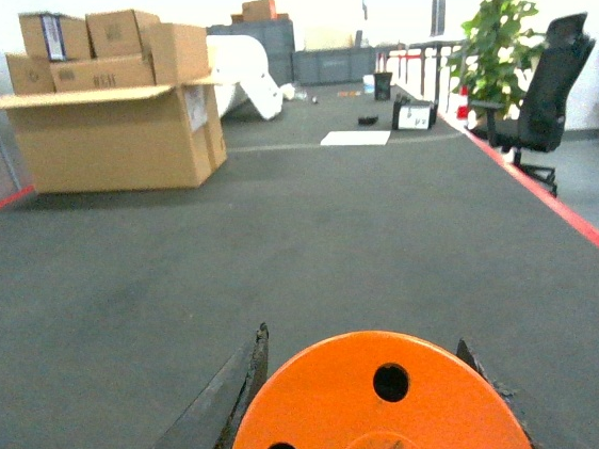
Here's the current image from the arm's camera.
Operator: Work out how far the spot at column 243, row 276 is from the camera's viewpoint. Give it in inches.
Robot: 27 inches from the camera.
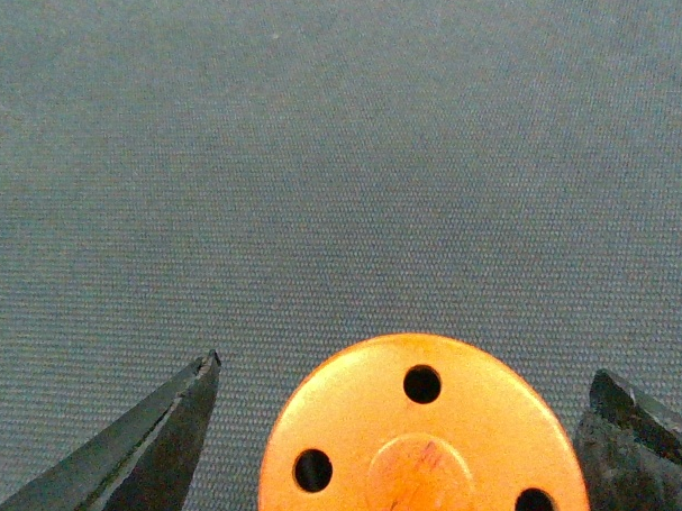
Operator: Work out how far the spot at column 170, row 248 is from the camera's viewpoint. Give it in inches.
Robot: 7 inches from the camera.
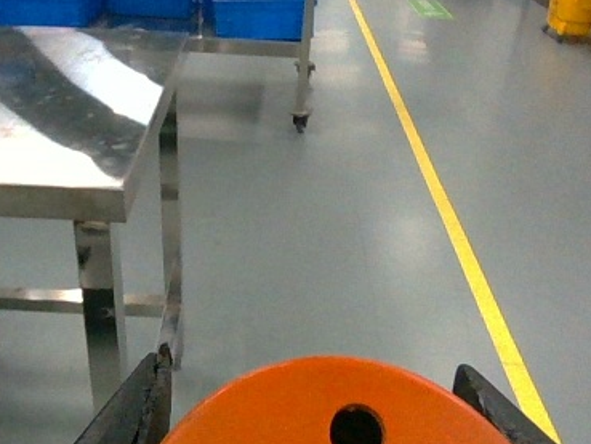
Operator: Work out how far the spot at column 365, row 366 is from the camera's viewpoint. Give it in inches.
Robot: 3 inches from the camera.
